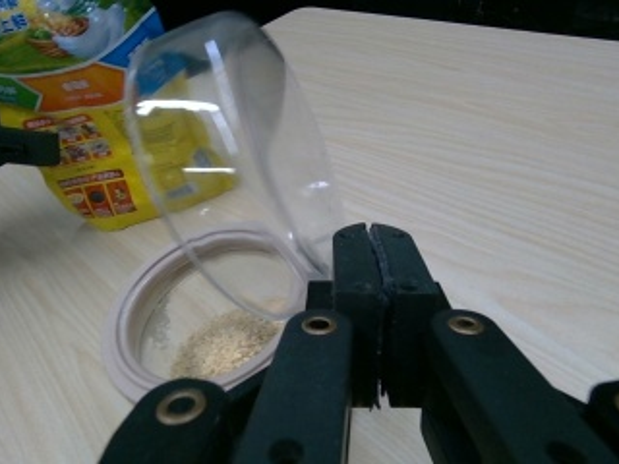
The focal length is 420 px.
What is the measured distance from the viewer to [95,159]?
31.4 cm

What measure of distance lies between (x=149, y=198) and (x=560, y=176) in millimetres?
307

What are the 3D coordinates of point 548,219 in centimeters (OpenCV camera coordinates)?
(15.6, -0.8, 26.5)

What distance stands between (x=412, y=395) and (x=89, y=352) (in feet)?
0.801

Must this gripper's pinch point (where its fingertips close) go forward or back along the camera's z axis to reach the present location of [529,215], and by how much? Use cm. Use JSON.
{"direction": "forward", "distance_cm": 15.9}

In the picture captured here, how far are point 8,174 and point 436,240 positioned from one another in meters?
0.440

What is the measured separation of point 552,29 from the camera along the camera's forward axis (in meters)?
1.479

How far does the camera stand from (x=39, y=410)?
244 mm

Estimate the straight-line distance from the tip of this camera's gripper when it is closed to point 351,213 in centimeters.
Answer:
19.7

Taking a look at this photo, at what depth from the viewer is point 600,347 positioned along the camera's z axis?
0.201m

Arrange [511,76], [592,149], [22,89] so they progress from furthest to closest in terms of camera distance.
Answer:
1. [511,76]
2. [592,149]
3. [22,89]

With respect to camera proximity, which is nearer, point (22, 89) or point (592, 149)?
point (22, 89)

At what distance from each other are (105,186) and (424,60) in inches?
13.67

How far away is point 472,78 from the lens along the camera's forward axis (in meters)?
0.411

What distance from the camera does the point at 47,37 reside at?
253 millimetres

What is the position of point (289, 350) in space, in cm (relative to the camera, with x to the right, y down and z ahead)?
(-0.3, 1.9, 6.6)

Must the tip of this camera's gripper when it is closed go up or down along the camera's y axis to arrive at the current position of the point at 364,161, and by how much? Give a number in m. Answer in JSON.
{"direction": "up", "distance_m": 0.065}

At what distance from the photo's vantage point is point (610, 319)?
21.0cm

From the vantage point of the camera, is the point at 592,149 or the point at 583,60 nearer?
the point at 592,149

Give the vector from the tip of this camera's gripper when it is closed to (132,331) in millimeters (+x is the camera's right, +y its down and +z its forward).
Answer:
(-78, 29, 42)

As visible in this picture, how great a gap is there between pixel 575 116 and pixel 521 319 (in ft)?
0.696

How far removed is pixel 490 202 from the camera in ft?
0.942

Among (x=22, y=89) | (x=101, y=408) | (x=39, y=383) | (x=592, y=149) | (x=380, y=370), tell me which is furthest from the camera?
(x=592, y=149)

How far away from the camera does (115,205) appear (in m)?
0.335

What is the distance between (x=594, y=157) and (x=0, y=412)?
1.378 feet

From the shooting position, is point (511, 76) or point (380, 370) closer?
point (380, 370)

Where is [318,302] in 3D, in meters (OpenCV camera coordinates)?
(0.002, 0.015, 0.091)
